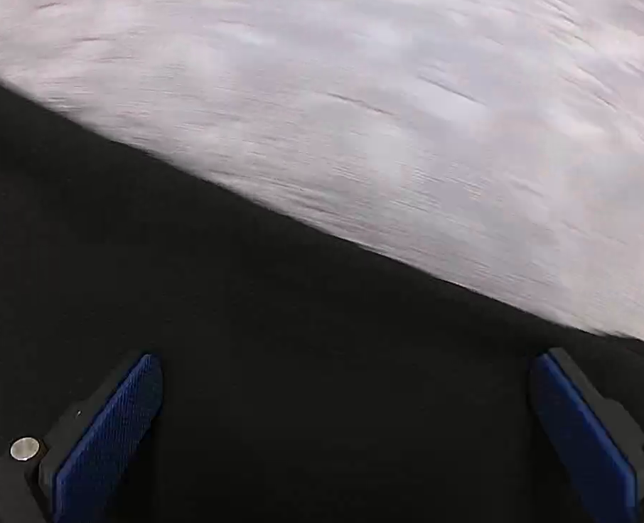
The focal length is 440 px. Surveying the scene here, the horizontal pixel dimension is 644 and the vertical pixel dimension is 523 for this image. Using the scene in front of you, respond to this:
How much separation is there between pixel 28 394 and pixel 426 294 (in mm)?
122

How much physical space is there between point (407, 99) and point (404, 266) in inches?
2.48

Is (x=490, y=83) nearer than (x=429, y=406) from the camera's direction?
No

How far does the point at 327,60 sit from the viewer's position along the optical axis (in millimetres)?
150

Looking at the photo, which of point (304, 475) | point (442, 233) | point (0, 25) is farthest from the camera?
point (0, 25)

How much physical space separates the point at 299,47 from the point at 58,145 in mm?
98

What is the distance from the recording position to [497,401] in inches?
4.23

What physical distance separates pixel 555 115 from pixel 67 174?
182 mm

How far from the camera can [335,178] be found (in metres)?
0.131

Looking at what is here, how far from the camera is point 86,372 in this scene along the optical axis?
110mm

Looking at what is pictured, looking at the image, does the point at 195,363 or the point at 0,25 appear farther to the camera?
the point at 0,25

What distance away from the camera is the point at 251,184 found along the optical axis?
13.0cm

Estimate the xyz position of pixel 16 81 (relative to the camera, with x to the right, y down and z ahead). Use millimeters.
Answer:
(-138, -77, 148)

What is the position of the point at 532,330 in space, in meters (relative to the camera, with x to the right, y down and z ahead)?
(0.060, 0.020, 0.114)

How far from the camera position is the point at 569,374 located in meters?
0.093

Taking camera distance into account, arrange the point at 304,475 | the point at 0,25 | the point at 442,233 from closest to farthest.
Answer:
the point at 304,475 < the point at 442,233 < the point at 0,25

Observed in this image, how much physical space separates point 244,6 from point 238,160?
0.085 metres

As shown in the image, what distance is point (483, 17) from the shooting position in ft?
0.565

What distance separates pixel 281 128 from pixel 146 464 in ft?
0.359

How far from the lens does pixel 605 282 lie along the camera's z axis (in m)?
0.121

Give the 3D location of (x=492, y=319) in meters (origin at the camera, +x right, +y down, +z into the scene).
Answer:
(0.047, 0.017, 0.115)

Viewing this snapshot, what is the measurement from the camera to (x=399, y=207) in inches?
5.04

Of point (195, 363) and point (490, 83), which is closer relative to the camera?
point (195, 363)
